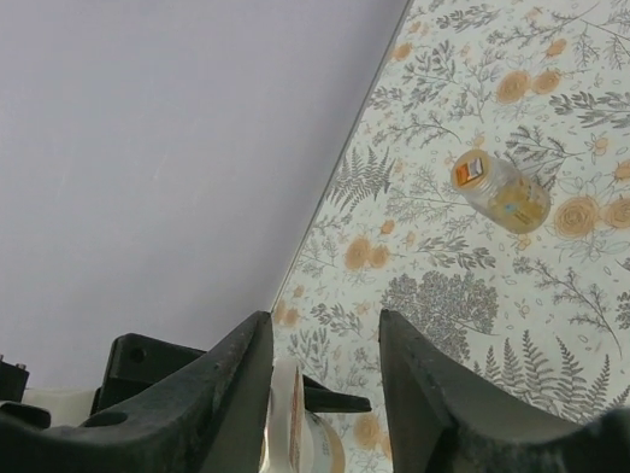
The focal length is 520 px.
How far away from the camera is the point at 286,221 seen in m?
0.85

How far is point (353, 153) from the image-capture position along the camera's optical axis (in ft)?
2.48

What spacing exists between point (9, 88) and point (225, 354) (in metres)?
0.64

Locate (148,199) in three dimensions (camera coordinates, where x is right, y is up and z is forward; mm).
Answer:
(-230, 50, 730)

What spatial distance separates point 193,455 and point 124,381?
0.651 feet

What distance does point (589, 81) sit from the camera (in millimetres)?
498

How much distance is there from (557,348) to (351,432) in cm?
25.1

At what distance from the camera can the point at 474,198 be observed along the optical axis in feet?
1.48

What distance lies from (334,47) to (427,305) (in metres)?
0.47

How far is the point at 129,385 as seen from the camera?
0.25 m

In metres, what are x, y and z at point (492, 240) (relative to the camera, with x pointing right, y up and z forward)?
(0.178, -0.005, 0.518)

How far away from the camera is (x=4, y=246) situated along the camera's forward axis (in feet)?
2.14

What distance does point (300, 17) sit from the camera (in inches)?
30.90

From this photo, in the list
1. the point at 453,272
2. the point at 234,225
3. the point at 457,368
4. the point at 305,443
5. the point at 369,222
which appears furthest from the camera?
the point at 234,225

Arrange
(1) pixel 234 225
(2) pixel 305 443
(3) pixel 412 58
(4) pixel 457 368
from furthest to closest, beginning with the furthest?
(1) pixel 234 225 > (3) pixel 412 58 > (2) pixel 305 443 > (4) pixel 457 368

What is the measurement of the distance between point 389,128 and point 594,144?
29.1cm

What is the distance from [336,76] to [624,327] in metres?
0.59

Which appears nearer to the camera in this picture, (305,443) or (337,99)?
(305,443)

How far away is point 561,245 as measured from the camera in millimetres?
459

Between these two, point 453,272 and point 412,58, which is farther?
point 412,58

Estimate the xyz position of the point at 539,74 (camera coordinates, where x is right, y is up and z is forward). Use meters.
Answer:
(0.236, 0.170, 0.546)

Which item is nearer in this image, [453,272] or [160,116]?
[453,272]

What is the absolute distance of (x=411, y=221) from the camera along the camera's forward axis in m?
0.62
